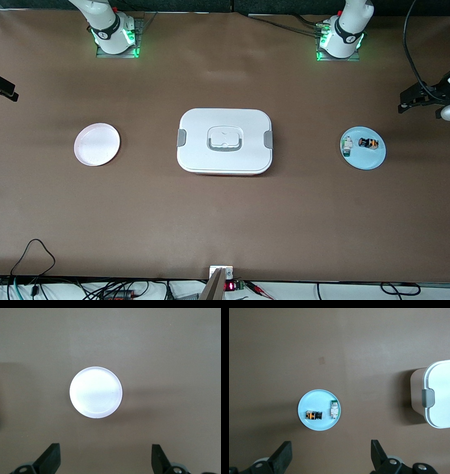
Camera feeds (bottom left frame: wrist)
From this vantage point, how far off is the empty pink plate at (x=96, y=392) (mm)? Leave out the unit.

566

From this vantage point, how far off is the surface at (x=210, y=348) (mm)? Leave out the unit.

527

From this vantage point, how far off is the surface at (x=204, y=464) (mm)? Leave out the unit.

603

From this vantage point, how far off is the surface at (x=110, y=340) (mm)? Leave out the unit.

535

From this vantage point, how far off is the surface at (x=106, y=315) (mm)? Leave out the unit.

521

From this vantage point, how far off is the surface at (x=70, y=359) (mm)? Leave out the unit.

551

